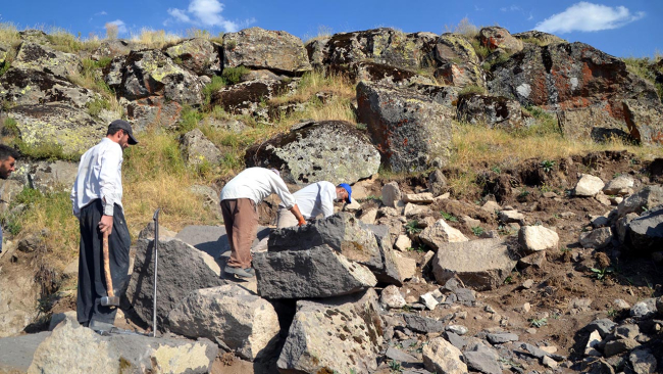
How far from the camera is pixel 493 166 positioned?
9359 millimetres

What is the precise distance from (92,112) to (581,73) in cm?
1221

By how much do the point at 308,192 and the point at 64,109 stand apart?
685cm

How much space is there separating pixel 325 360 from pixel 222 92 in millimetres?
9867

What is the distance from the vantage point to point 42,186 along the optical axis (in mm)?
8867

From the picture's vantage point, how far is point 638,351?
3.86 metres

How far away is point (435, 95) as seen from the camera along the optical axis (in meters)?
12.4

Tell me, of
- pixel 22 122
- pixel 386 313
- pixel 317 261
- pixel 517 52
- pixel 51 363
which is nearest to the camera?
pixel 51 363

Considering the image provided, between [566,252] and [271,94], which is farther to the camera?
[271,94]

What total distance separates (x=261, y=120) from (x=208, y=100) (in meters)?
1.59

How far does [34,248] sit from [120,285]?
364 centimetres

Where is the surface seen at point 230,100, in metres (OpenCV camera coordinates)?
(-2.50, -2.13, 12.37)

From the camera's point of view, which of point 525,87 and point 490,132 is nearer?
point 490,132

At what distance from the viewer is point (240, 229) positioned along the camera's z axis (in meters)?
5.04

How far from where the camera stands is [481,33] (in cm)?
1661

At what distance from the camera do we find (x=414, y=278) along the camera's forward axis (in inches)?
241

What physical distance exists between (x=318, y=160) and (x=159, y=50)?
6.05m

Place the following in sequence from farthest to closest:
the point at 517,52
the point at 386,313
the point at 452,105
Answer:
the point at 517,52 → the point at 452,105 → the point at 386,313

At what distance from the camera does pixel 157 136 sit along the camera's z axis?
11102mm

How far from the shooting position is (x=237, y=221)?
5.08 metres

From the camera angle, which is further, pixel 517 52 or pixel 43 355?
pixel 517 52

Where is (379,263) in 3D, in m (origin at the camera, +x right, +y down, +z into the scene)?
(0.50, 0.78, 5.15)

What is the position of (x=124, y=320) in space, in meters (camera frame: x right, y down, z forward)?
(-2.12, 1.37, 5.16)
